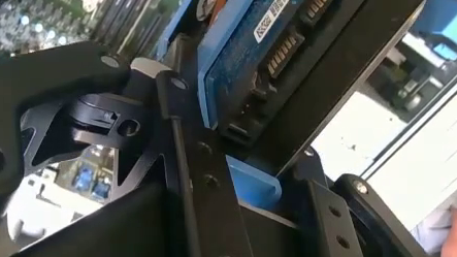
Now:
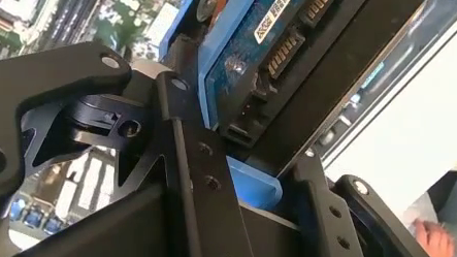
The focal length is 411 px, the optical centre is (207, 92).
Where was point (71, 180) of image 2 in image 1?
hidden
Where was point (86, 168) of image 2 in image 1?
hidden
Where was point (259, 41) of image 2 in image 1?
moved
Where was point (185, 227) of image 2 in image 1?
on the gripper
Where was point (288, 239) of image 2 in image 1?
on the gripper
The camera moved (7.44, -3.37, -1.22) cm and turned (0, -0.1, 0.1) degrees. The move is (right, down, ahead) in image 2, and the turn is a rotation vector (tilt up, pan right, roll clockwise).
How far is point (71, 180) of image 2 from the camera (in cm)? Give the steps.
Match in image 1: hidden, so can't triangulate
Depth: about 46.2 cm
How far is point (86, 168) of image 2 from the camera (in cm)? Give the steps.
Match in image 1: hidden, so can't triangulate
Depth: about 49.1 cm
